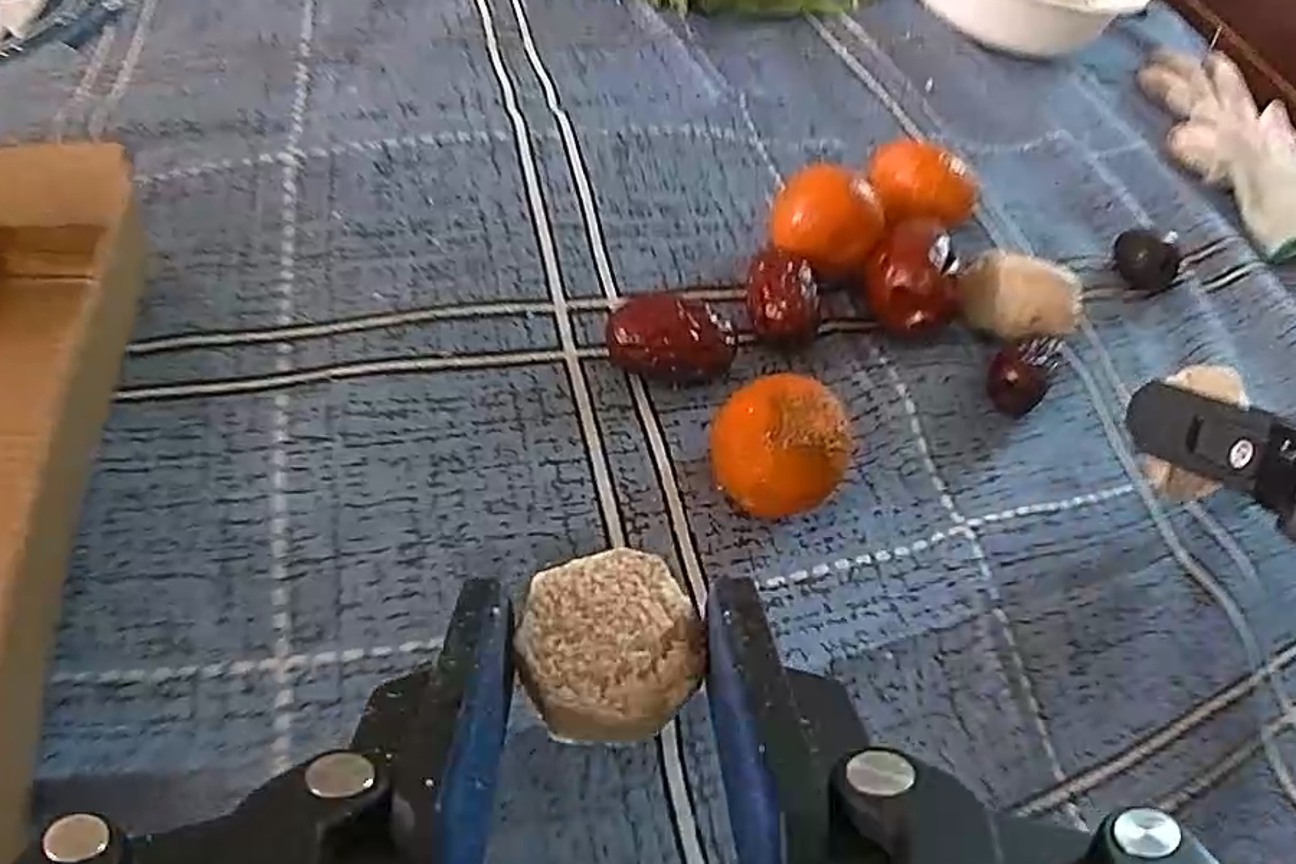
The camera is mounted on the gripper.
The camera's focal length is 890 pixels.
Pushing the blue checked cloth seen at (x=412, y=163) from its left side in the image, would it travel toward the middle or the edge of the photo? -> the middle
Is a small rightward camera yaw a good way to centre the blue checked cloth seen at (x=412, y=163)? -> no
